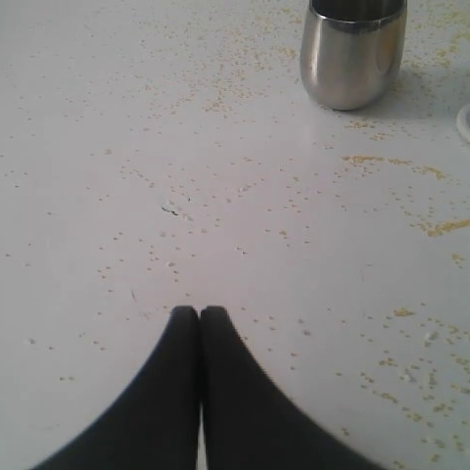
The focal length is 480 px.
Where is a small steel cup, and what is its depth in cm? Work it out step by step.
Position in the image: (352, 41)
Edges: (301, 55), (401, 55)
Apparent size = 401 − 301 = 100 px
Actual size ≈ 7.1 cm
Depth = focal length × actual size ÷ apparent size = 480 × 7.1 ÷ 100 = 34.1 cm
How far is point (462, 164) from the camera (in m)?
0.328
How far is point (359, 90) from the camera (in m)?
0.358
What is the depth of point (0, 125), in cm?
42.1
